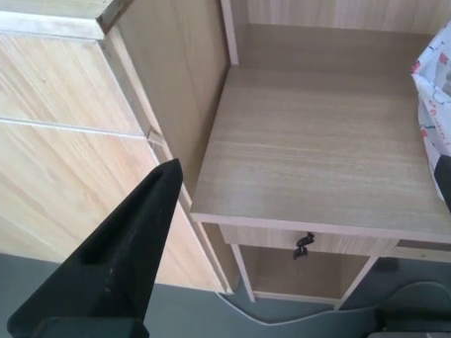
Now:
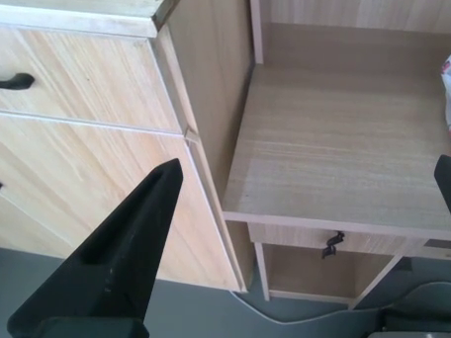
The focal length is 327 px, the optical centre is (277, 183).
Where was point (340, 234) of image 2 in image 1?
[310, 235]
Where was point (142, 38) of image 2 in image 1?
[90, 39]
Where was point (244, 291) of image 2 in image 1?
[230, 292]
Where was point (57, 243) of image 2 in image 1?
[37, 245]
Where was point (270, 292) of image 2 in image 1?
[255, 293]
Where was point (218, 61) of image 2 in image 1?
[184, 63]
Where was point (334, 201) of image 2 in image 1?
[303, 202]
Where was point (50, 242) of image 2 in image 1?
[30, 244]
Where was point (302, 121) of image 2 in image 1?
[274, 122]
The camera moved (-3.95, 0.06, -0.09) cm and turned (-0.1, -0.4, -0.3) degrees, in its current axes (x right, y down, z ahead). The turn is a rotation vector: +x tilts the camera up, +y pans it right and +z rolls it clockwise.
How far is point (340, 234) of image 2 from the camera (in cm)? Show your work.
Same point in image 1: (310, 235)
Lens distortion: small
Corrected for the turn = (310, 235) rotated by (0.1, 0.4, 0.3) degrees = (312, 235)
Parallax in x = 312 - 340 = -28 px
Pixels from centre = 312 - 277 = 35 px
Depth = (focal length * move right - pixels from centre * move ahead) / parallax = (327 * (-3.95) - 35 * (-0.09)) / (-28) = (-1291.65 - (-3.15)) / (-28) = -1288.5 / (-28) = 46.0 cm
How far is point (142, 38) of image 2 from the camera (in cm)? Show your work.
Same point in image 1: (90, 39)
Lens distortion: small
Corrected for the turn = (90, 39) rotated by (0.1, 0.4, 0.3) degrees = (94, 38)
Parallax in x = 94 - 142 = -48 px
Pixels from centre = 94 - 277 = -183 px
Depth = (focal length * move right - pixels from centre * move ahead) / parallax = (327 * (-3.95) - (-183) * (-0.09)) / (-48) = (-1291.65 - 16.47) / (-48) = -1308.12 / (-48) = 27.3 cm
